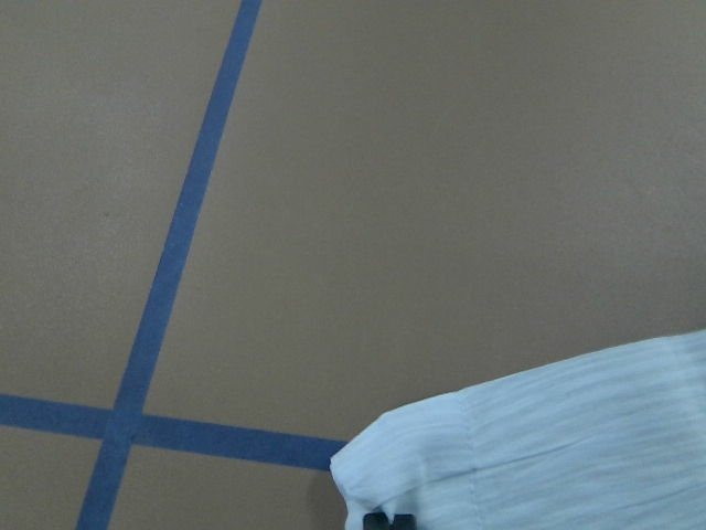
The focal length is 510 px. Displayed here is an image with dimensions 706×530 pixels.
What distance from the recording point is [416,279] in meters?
0.196

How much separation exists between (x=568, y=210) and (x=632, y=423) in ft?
0.278

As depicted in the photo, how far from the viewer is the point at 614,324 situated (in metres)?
0.190

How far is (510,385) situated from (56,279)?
17.1cm

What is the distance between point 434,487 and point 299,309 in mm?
76

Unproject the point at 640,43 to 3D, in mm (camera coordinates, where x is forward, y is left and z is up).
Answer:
(250, -141, 110)

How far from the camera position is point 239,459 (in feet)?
0.552

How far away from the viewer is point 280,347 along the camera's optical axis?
0.184m

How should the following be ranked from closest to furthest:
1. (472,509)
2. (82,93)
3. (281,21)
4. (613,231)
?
(472,509) < (613,231) < (82,93) < (281,21)

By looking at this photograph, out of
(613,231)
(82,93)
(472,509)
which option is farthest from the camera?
(82,93)

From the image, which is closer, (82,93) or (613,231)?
(613,231)

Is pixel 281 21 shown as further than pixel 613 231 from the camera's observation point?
Yes

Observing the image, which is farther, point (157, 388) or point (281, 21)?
point (281, 21)

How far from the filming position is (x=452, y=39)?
24.9 centimetres

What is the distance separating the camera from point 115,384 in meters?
0.178

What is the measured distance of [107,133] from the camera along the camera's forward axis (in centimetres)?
22.2

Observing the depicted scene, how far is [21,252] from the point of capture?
0.650 feet

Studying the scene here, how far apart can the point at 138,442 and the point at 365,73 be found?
0.594ft

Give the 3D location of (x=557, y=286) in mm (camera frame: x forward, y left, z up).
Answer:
(196, -78, -7)

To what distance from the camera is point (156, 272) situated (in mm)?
196

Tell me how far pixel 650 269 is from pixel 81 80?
0.258 meters

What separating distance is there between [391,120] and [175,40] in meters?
0.113

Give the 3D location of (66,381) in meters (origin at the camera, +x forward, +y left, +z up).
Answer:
(0.178, 0.100, -0.039)
